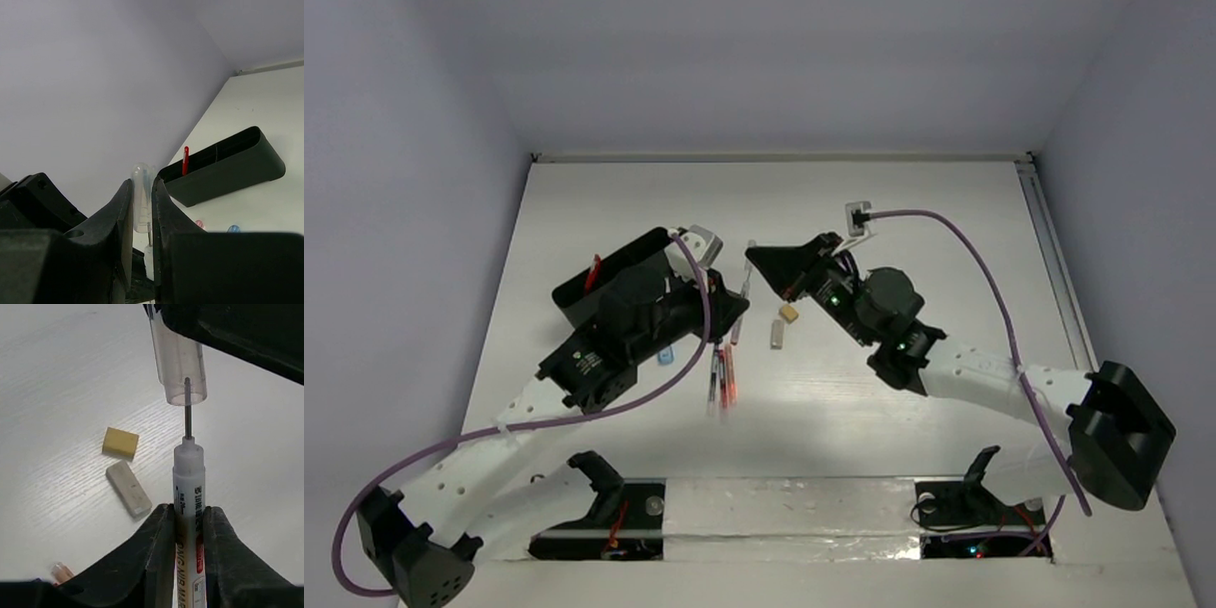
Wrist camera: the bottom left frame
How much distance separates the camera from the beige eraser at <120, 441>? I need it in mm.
399
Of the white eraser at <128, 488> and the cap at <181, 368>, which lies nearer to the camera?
cap
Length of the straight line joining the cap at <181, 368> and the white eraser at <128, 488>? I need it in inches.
11.2
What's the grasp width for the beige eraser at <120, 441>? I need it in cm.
3.2
